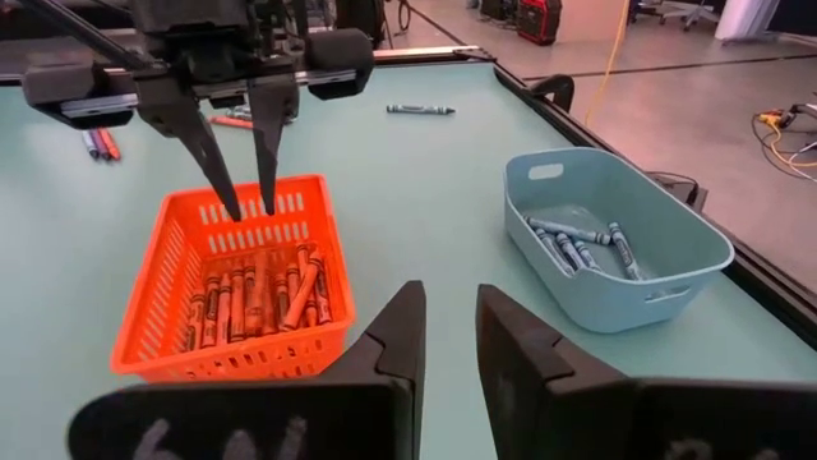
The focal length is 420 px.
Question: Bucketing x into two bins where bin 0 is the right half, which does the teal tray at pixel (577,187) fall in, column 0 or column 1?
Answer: Column 0

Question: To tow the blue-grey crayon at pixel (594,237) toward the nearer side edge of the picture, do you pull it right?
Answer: Yes

